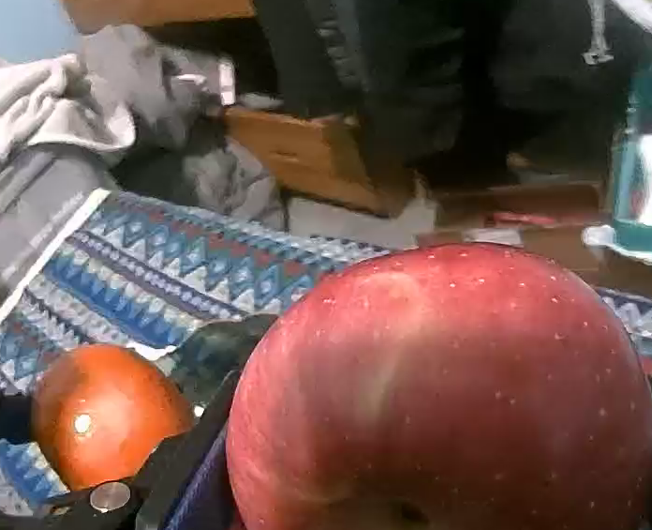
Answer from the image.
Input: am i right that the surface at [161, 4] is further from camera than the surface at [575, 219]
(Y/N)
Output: Y
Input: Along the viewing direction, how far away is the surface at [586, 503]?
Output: 6.8 cm
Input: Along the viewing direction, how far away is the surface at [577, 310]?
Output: 7.5 cm
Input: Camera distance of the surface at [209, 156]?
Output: 108.3 cm
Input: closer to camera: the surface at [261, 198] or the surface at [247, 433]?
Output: the surface at [247, 433]
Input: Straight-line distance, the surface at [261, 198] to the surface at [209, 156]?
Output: 13.3 cm
